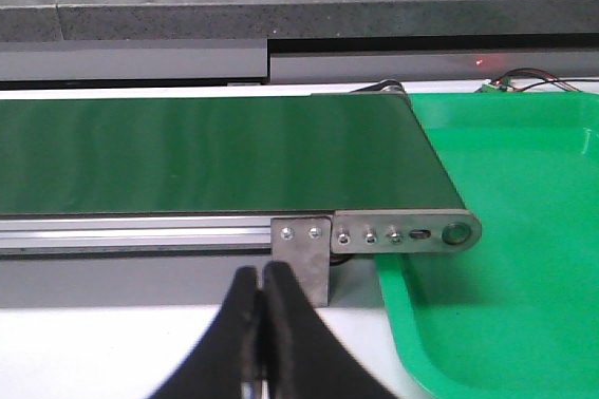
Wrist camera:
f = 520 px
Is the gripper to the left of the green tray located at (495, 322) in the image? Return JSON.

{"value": true}

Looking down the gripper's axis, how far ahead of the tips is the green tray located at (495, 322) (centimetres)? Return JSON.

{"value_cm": 15.6}

